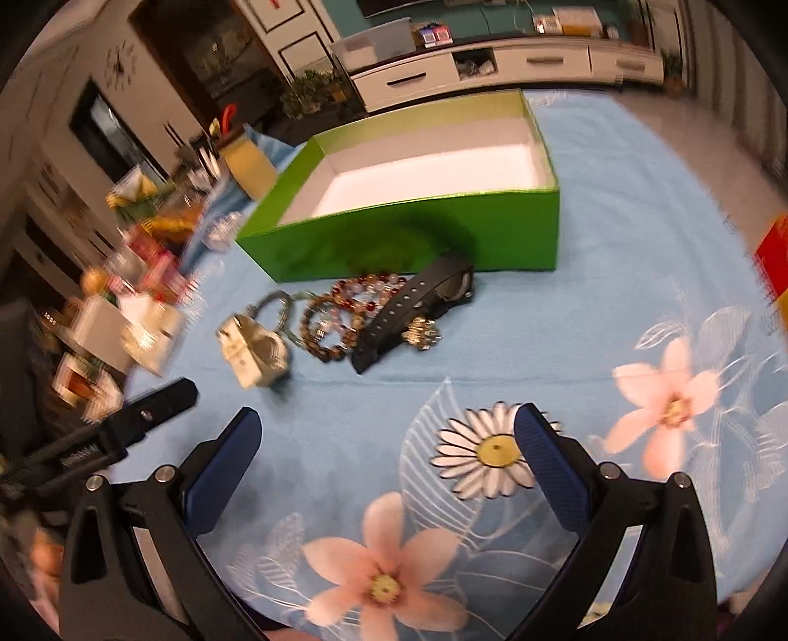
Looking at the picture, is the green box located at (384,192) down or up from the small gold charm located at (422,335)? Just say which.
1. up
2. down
1

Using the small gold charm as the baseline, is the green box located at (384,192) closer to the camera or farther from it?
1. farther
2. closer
1

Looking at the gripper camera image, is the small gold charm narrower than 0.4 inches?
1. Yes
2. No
2

